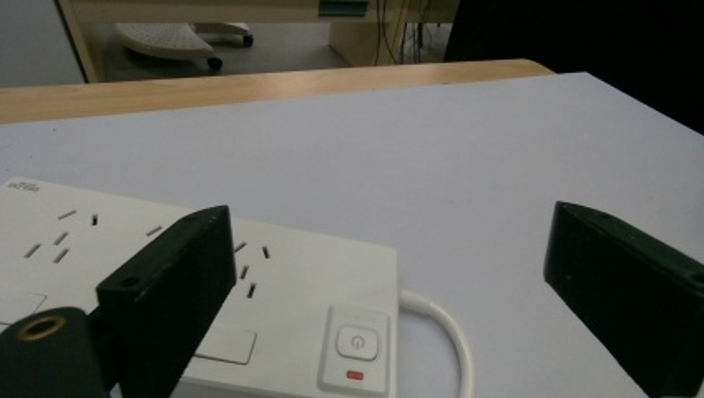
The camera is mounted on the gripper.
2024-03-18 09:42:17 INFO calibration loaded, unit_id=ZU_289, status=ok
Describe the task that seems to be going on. The open gripper is positioned near a white power strip, perhaps to interact with it, but the exact task isn't clear.
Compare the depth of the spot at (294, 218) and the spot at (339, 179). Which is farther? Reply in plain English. Probably the spot at (339, 179).
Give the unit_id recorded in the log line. ZU_289
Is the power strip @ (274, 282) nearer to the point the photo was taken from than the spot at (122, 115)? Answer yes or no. Yes
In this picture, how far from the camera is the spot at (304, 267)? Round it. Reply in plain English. That's 0.18 m.
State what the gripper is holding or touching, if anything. The gripper doesn't appear to be holding anything; its jaws are open.
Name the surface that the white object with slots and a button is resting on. a pale tabletop
